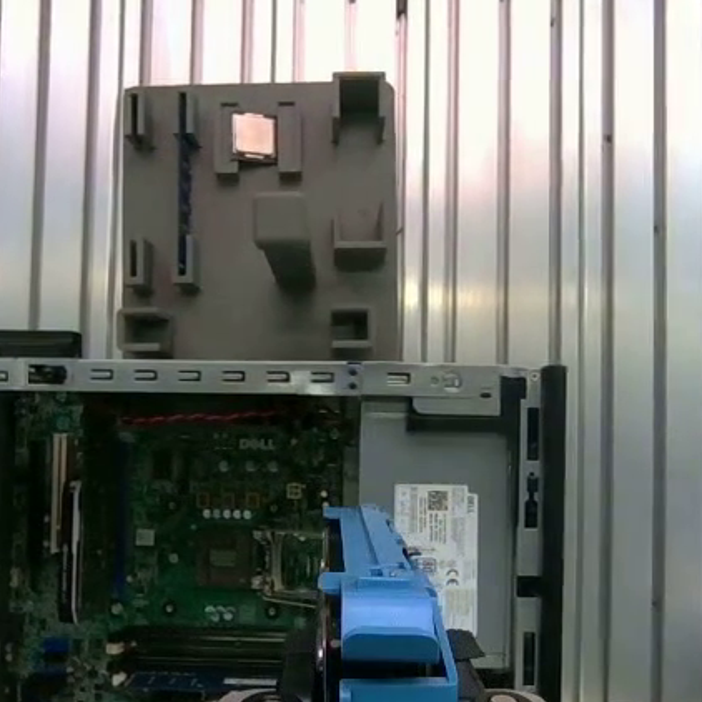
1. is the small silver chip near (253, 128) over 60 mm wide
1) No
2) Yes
1
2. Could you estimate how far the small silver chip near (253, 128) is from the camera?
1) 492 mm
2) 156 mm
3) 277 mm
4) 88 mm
1
